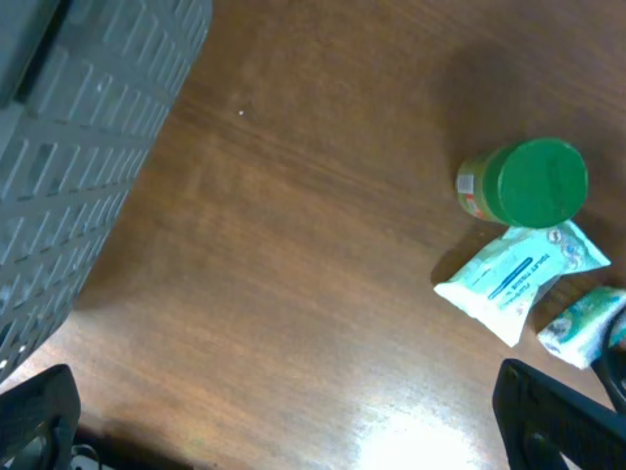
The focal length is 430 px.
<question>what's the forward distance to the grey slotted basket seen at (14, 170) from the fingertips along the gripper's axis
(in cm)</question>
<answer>9.0 cm</answer>
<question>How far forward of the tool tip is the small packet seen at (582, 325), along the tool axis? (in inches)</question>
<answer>9.0 in</answer>
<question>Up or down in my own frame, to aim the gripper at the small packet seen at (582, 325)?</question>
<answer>Down</answer>
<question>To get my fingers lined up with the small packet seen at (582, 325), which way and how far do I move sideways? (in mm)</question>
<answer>259 mm to the right</answer>
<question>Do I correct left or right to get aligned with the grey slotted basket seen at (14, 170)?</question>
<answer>Left</answer>
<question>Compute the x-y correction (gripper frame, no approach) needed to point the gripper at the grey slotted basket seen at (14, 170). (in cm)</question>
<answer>10.9 cm to the left and 2.2 cm up</answer>
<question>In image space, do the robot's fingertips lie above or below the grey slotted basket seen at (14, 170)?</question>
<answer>Below</answer>
